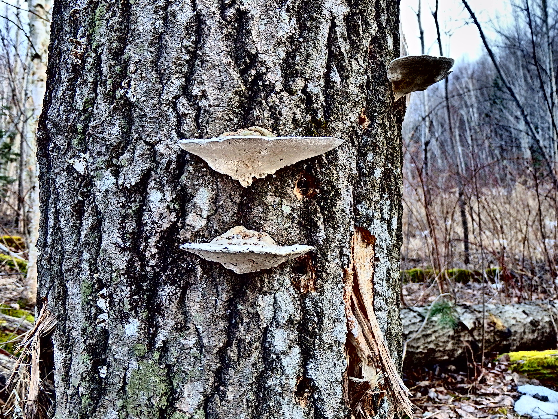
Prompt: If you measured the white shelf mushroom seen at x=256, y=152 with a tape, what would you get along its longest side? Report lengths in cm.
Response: 15.5 cm

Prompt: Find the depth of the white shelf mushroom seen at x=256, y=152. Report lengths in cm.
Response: 39.1 cm

